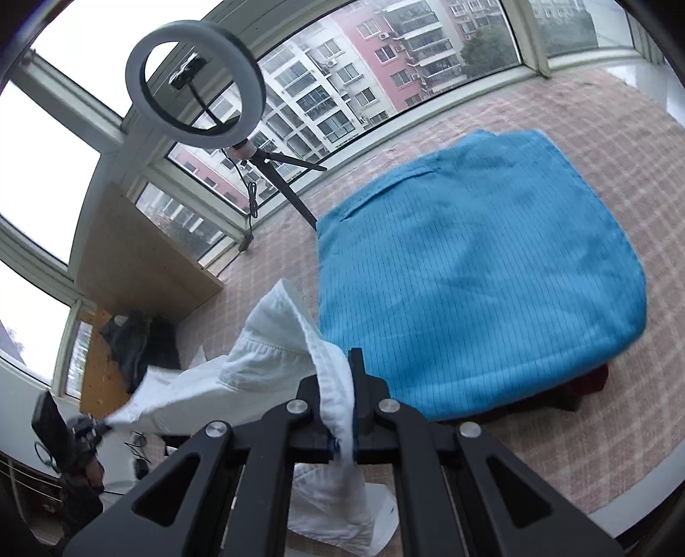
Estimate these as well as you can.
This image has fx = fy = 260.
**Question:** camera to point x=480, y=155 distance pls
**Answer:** around 8.5 inches

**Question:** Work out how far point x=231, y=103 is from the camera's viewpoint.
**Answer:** around 14.3 inches

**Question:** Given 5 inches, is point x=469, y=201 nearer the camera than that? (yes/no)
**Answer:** no

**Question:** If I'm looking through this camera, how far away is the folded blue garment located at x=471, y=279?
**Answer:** around 7.3 inches

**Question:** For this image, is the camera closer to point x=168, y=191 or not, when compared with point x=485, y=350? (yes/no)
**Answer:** no

